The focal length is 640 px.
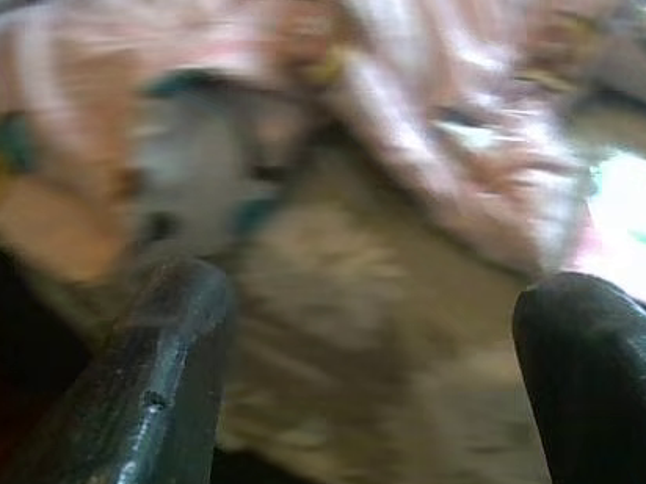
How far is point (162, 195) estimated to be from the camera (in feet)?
1.14

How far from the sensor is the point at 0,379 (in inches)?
31.96

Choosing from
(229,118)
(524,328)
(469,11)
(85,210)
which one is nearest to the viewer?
(524,328)

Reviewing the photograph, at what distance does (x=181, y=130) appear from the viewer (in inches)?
13.57

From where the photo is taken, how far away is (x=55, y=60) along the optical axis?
444 mm

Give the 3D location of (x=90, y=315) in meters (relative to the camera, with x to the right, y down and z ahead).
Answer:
(-0.182, 0.058, 0.495)

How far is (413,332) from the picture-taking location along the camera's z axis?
1.223 ft

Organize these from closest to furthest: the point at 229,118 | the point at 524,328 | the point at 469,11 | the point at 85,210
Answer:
the point at 524,328, the point at 229,118, the point at 85,210, the point at 469,11

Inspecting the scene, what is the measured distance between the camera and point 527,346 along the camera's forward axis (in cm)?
9.6

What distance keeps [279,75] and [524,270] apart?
179mm

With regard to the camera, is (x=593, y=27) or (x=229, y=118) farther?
(x=593, y=27)

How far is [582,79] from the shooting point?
19.09 inches

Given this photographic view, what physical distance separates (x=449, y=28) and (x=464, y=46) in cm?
1.8

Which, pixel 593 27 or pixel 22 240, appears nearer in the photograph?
pixel 22 240

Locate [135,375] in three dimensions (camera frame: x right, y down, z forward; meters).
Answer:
(-0.019, 0.014, 0.065)

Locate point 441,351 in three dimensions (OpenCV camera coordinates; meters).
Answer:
(0.070, 0.065, 0.368)

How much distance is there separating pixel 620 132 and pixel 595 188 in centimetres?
11.1

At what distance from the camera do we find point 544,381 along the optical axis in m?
0.09

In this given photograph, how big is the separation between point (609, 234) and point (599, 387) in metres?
0.35

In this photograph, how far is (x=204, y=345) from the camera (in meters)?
0.08

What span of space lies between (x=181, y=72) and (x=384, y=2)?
146 millimetres

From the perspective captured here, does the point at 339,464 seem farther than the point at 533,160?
Yes
